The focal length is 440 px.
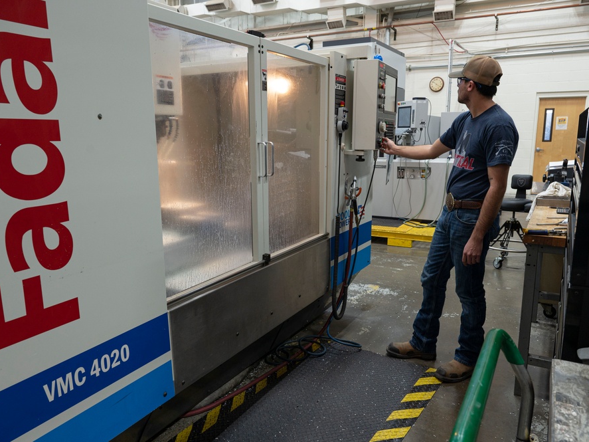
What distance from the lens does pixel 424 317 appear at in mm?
2417

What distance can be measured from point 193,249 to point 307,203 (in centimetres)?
93

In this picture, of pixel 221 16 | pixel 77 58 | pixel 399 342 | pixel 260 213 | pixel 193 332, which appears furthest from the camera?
pixel 221 16

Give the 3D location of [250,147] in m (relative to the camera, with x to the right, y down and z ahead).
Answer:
(-0.20, -0.33, 1.99)

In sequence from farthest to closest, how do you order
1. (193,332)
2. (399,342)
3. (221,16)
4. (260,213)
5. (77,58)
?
(221,16)
(399,342)
(260,213)
(193,332)
(77,58)

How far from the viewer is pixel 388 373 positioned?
234cm

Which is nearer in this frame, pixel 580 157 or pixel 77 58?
pixel 77 58

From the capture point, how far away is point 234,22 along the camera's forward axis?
26.4 ft

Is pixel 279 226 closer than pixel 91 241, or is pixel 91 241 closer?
pixel 91 241

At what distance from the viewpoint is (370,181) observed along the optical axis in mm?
3072

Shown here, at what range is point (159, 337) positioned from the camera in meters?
1.52

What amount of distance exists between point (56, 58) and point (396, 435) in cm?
183

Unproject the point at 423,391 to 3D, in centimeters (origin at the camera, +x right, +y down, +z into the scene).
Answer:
(64, 84, 219)

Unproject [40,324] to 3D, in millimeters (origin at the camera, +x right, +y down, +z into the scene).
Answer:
(-648, 262, 1122)

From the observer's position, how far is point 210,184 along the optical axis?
190 centimetres

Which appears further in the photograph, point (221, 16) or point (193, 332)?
point (221, 16)

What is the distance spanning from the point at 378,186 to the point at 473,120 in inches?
142

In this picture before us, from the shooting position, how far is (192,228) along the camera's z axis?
183 cm

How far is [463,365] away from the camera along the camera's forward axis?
2261 mm

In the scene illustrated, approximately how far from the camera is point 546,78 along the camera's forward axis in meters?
7.04

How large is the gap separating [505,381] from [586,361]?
3.38 feet

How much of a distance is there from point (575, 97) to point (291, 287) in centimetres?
687

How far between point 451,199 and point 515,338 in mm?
1156
